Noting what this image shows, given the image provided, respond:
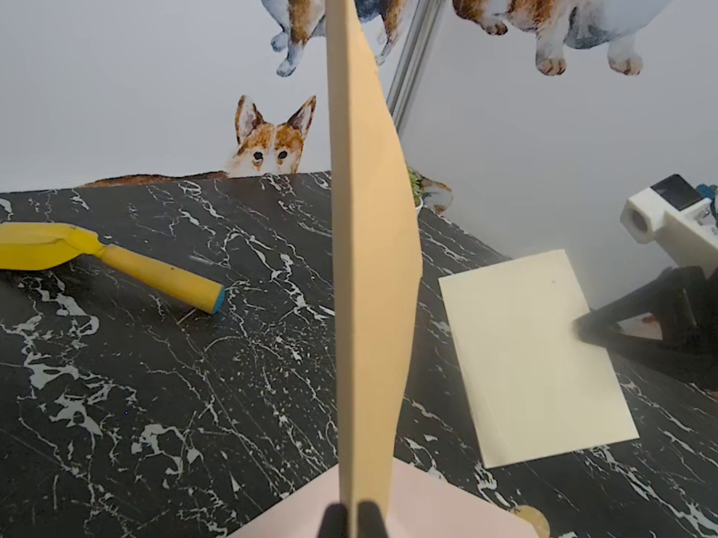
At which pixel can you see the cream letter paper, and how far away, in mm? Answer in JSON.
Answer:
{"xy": [525, 356], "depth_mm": 356}

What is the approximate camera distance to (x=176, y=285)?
1.315 feet

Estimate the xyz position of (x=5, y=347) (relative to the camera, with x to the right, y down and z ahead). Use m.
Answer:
(-0.237, 0.049, 0.327)

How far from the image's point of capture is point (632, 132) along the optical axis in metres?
0.664

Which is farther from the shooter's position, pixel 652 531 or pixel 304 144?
pixel 304 144

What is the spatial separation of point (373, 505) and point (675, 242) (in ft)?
1.202

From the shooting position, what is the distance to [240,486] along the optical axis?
0.302 meters

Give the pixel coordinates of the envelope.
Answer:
(366, 252)

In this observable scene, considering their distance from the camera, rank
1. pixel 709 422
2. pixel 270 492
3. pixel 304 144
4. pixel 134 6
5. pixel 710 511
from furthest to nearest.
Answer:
pixel 304 144 > pixel 709 422 > pixel 134 6 > pixel 710 511 > pixel 270 492

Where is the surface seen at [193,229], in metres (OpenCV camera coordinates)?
(-0.178, -0.041, 0.522)

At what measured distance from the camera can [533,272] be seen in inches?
14.87

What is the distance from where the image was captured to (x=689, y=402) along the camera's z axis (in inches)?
22.30

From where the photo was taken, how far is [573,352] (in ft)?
1.152

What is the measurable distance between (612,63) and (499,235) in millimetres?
282

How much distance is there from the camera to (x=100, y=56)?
19.77 inches

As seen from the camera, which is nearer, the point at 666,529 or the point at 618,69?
the point at 666,529

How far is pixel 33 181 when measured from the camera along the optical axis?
0.511 meters

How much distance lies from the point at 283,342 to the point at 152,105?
0.331 metres

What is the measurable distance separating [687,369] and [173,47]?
57.2 centimetres
